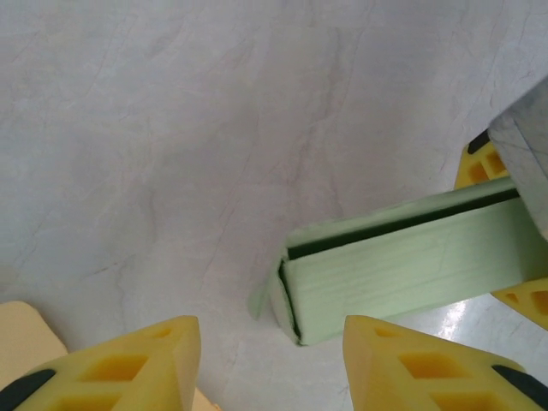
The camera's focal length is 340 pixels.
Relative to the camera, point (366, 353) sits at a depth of 74 millimeters.
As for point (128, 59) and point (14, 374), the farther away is point (128, 59).
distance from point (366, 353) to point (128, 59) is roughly 297 millimeters
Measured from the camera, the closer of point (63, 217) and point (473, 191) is point (473, 191).
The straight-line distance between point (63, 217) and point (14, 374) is 109 millimeters.
